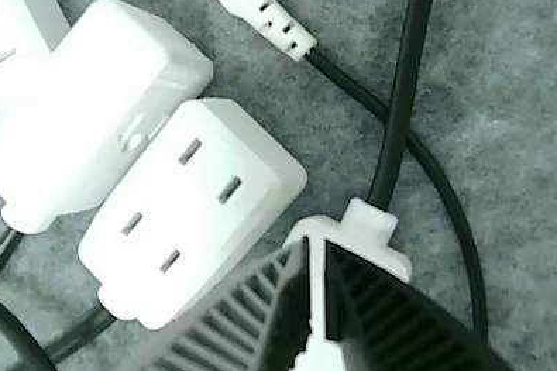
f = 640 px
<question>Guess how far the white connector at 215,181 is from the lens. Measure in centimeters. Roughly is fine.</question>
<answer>12 centimeters</answer>
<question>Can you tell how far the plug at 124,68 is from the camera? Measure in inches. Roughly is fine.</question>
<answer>5 inches</answer>
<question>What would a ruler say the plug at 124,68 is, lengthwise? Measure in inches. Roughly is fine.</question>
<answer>2 inches</answer>
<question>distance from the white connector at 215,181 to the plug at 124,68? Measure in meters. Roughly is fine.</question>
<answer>0.03 meters</answer>
